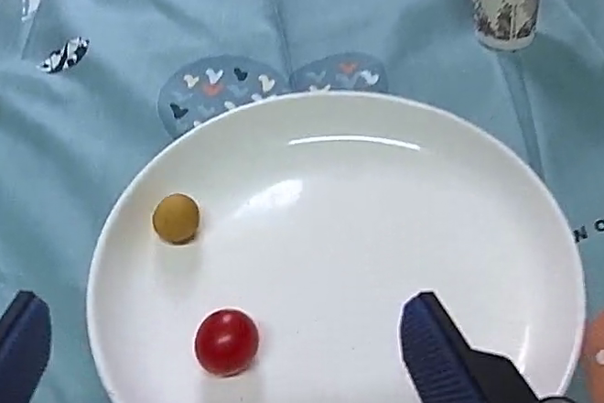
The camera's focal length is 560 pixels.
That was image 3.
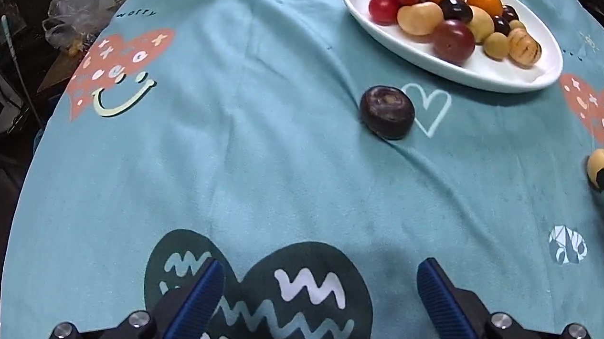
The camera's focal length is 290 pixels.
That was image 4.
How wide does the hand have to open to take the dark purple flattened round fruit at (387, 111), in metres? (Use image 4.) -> Approximately 0.041 meters.
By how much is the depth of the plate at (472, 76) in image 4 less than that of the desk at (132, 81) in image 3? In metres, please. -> 0.238 meters.
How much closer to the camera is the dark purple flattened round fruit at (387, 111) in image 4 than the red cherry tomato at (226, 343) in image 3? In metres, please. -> 0.054 meters.
